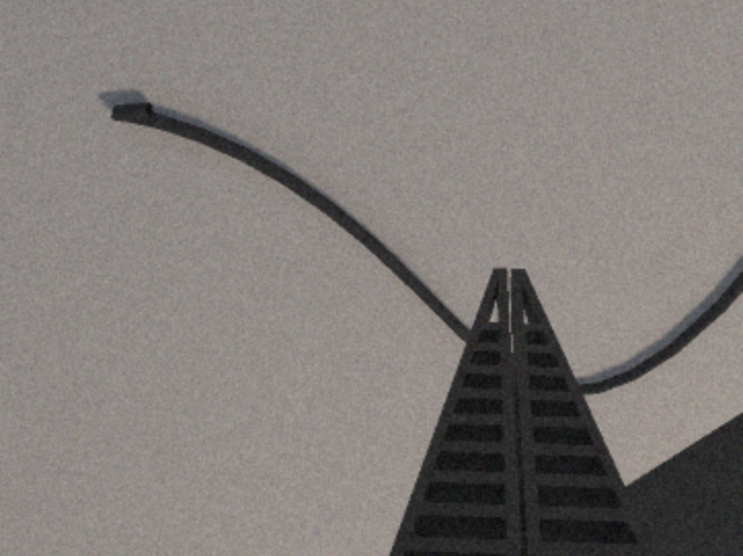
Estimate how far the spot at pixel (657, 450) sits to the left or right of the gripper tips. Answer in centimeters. Right by 7.5 cm.
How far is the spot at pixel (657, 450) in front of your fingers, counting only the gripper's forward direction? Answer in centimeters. Approximately 6.6 cm.
